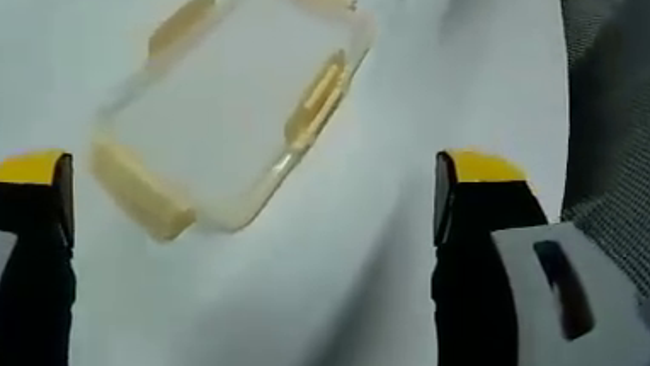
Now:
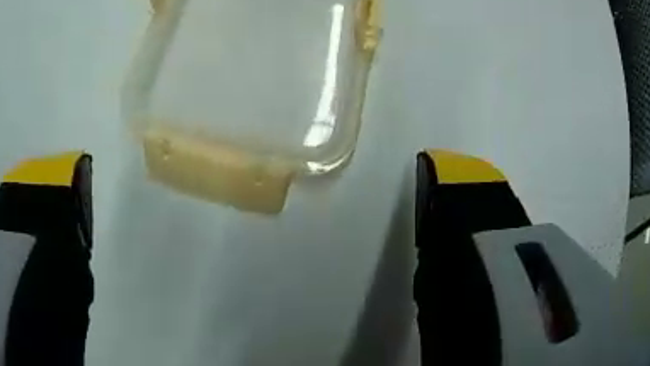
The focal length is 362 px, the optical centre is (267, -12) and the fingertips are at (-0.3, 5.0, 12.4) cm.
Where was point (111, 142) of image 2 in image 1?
[79, 143]
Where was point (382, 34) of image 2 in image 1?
[314, 141]
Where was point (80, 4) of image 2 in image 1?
[97, 27]
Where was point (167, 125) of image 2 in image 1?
[117, 142]
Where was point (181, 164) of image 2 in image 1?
[115, 172]
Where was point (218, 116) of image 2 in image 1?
[160, 152]
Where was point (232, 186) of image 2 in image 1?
[144, 204]
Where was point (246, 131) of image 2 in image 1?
[176, 174]
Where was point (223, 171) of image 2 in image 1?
[145, 191]
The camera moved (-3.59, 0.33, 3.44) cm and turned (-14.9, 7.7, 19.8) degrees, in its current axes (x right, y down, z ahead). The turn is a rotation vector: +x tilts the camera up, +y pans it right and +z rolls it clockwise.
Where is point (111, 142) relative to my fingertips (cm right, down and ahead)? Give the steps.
In image 1: (79, 143)
Lens distortion: too large to triangulate
Depth by eye ≈ 15.4 cm
Right of the camera ≈ -7.7 cm
Down from the camera ≈ 7.5 cm
From the fingertips = (right, down, depth) − fingertips = (-7.7, 7.5, 15.4) − (-0.3, 5.0, 12.4) = (-7.4, 2.5, 3.0) cm
Between the fingers? no
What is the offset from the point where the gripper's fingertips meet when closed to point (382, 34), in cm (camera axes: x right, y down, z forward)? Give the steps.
In image 1: (314, 141)
Lens distortion: small
Corrected for the turn = (314, 141) rotated by (14.9, -7.7, -19.8) degrees = (294, 25)
Parallax in x = 294 − 382 = -88 px
Pixels from centre = 294 − 267 = 27 px
Depth = (focal length × move right − pixels from centre × move ahead) / parallax = (362 × (-3.59) − 27 × 3.44) / (-88) = (-1299.58 − 92.88) / (-88) = -1392.46 / (-88) = 15.8 cm
Right of the camera ≈ 5.2 cm
Down from the camera ≈ 2.1 cm
From the fingertips = (right, down, depth) − fingertips = (5.2, 2.1, 15.8) − (-0.3, 5.0, 12.4) = (5.5, -2.9, 3.4) cm
Between the fingers? no
